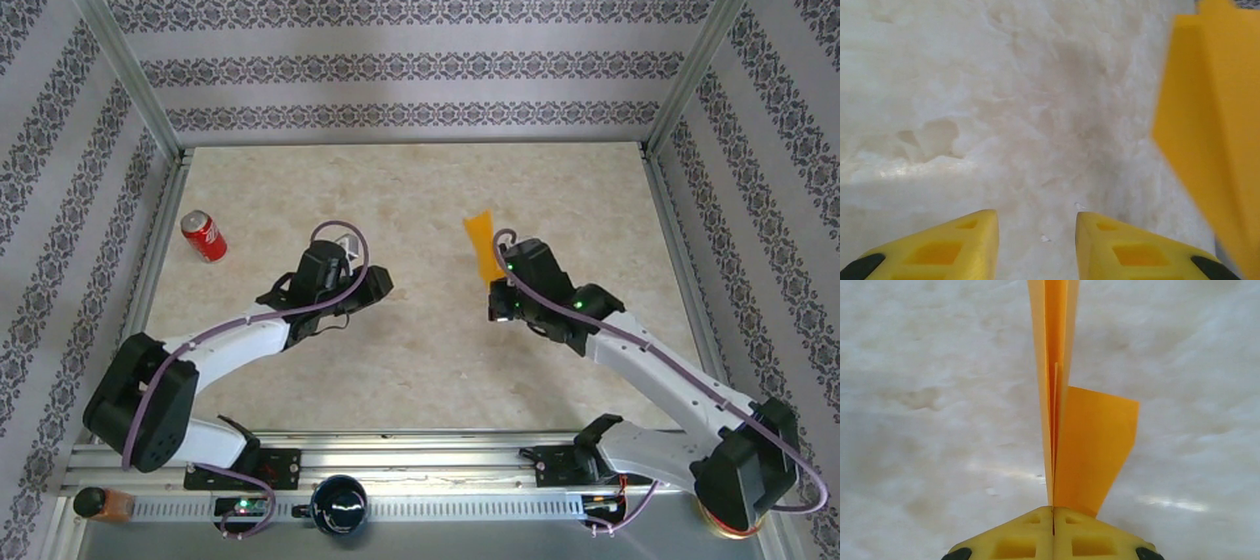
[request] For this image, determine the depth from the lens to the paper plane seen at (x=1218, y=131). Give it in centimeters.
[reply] Depth: 21.0 centimeters.
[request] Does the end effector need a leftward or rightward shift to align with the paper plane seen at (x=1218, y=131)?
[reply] right
